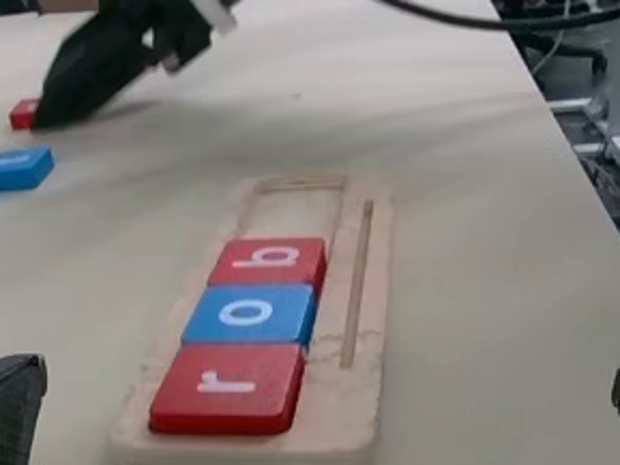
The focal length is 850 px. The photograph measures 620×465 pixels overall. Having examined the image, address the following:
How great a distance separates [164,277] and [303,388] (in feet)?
0.308

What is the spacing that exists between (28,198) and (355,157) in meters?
0.139

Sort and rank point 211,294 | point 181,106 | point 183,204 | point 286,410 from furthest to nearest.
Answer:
point 181,106
point 183,204
point 211,294
point 286,410

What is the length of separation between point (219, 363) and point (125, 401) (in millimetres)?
25

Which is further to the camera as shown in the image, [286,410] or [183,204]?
[183,204]

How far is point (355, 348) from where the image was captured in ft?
0.702

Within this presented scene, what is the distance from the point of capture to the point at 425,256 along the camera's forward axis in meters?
0.274

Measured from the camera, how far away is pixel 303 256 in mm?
257

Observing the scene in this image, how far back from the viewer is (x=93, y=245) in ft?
1.008

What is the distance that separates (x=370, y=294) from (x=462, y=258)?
4.5 centimetres

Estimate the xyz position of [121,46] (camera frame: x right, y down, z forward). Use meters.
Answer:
(-0.095, -0.092, 0.427)

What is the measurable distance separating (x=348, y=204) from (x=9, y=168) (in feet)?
0.523

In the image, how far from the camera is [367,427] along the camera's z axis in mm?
183

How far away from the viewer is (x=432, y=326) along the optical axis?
0.234m

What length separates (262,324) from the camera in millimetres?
221

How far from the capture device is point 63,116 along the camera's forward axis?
435 mm

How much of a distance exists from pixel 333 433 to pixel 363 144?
0.207 metres

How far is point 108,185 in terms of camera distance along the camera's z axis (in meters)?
0.362

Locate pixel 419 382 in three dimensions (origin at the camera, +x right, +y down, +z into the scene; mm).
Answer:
(27, 38, 209)

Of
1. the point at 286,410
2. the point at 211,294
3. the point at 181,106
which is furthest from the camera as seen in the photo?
the point at 181,106

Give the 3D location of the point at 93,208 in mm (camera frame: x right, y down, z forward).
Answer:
(-88, -9, 340)

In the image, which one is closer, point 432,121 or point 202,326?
point 202,326
